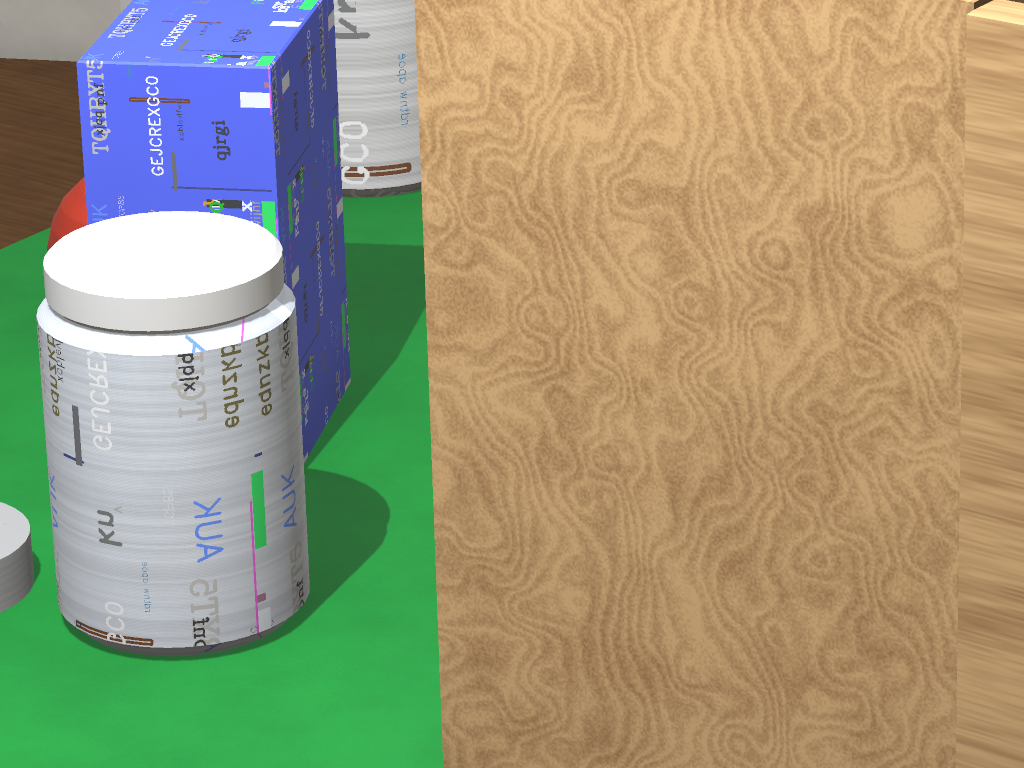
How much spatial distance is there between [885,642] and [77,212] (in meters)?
0.554

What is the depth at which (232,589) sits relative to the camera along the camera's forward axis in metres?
1.360

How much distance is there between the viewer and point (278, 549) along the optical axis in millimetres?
1368

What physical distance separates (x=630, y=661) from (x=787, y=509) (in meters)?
0.080

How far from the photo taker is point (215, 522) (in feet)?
4.424

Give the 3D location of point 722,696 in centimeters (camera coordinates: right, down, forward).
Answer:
(5.9, 8.8, 117.2)

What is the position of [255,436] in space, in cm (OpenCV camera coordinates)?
(-8.3, 1.7, 134.7)

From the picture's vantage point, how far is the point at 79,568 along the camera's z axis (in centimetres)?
136.7

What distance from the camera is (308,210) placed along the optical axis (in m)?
1.502

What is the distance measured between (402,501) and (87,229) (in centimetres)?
17.4

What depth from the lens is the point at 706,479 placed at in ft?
3.771

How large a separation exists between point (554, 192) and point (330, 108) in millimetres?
393

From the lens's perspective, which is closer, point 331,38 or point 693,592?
point 693,592

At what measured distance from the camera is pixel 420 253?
1714 mm

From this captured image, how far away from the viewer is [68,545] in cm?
136.8

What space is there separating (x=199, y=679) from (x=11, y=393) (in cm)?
26.5

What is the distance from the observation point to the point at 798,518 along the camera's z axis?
1.135 m

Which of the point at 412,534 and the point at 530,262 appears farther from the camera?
the point at 412,534

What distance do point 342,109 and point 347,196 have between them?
4.1 centimetres

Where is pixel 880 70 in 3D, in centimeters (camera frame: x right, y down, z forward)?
(9.5, -8.1, 107.1)

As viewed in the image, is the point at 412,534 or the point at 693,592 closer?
the point at 693,592
